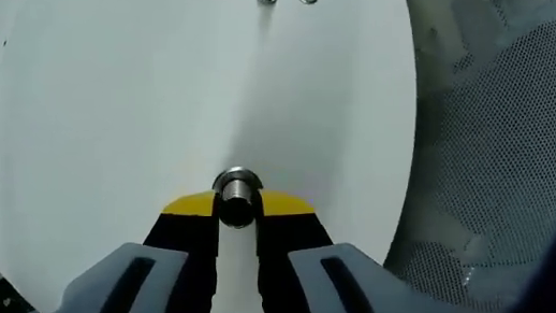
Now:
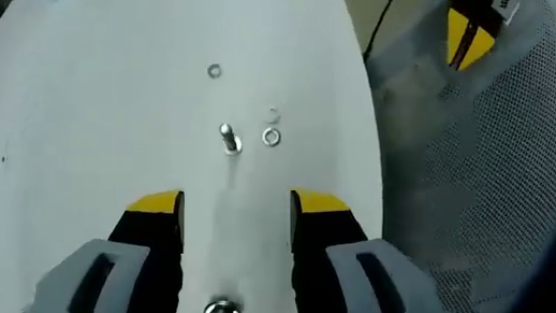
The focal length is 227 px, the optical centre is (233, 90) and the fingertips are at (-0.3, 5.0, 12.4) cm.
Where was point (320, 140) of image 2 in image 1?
[354, 8]
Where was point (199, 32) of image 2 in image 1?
out of view
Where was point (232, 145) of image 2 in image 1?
out of view
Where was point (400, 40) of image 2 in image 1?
out of view
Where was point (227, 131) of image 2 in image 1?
out of view
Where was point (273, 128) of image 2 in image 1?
out of view
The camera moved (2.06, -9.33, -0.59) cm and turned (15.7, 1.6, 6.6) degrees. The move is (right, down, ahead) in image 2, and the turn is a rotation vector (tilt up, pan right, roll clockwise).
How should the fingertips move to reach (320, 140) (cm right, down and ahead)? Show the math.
Match in image 1: (354, 8)
Lens distortion: too large to triangulate
Depth by eye ≈ 22.4 cm
Right of the camera ≈ 9.2 cm
Down from the camera ≈ 5.3 cm
From the fingertips = (right, down, depth) - fingertips = (9.2, 5.3, 22.4) - (-0.3, 5.0, 12.4) = (9.5, 0.3, 10.0) cm
Between the fingers? no
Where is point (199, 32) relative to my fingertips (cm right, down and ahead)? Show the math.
Match in image 1: out of view, so can't triangulate
Depth by eye ≈ 31.1 cm
Right of the camera ≈ -4.8 cm
Down from the camera ≈ -8.1 cm
From the fingertips = (right, down, depth) - fingertips = (-4.8, -8.1, 31.1) - (-0.3, 5.0, 12.4) = (-4.5, -13.1, 18.7) cm
Between the fingers? no
